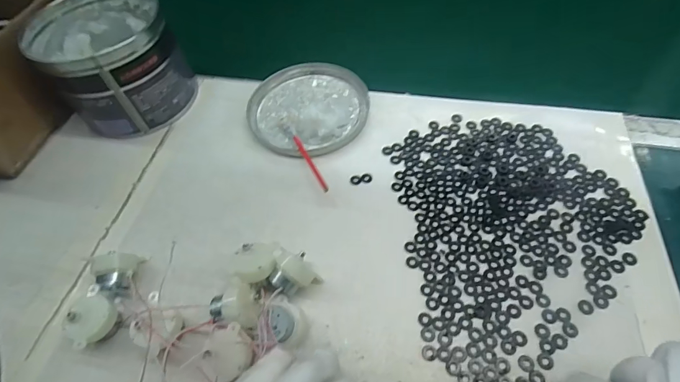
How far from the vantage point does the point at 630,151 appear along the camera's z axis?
0.358 metres

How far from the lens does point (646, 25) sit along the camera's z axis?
72.4cm

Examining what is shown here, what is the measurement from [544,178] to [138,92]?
400mm

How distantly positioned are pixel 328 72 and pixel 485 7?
63.2 centimetres

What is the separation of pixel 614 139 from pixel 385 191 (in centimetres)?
23.2

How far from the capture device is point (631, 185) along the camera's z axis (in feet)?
1.103

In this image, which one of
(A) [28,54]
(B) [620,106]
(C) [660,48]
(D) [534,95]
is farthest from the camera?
(D) [534,95]

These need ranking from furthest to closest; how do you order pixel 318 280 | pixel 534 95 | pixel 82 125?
pixel 534 95, pixel 82 125, pixel 318 280

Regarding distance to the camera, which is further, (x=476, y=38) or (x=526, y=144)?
(x=476, y=38)

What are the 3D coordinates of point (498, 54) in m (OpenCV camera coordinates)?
(0.386, -0.333, 0.908)

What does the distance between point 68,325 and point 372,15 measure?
854mm

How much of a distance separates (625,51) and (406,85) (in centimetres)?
47.1

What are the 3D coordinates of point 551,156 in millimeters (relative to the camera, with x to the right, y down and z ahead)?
(203, -33, 361)

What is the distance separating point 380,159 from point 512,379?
8.33 inches

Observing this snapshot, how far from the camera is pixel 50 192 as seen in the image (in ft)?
1.348

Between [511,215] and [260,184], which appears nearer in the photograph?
[511,215]

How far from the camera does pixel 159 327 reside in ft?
0.899

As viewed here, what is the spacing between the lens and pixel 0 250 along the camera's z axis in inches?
14.35

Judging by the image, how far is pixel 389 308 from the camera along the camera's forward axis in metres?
0.299

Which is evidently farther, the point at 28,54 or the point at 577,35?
the point at 577,35

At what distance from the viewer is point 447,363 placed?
0.898 ft

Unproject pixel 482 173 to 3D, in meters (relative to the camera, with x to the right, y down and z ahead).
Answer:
(0.134, -0.017, 0.357)

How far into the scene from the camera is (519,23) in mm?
867
